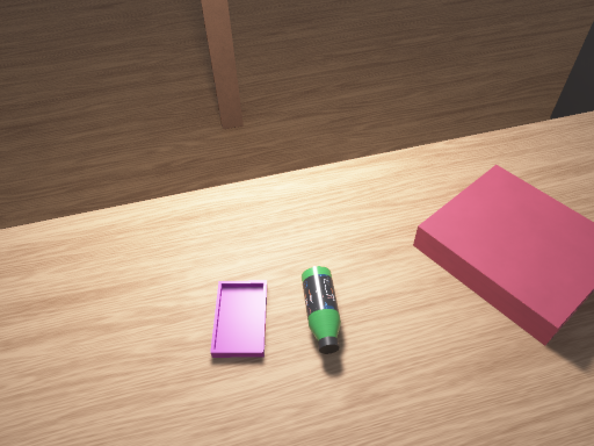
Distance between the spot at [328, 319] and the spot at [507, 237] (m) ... 0.33
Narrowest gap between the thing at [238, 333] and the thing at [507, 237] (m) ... 0.27
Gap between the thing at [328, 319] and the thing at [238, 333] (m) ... 0.06
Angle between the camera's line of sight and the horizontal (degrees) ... 50
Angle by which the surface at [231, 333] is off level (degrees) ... 0
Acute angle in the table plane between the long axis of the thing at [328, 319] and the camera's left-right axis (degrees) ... 83
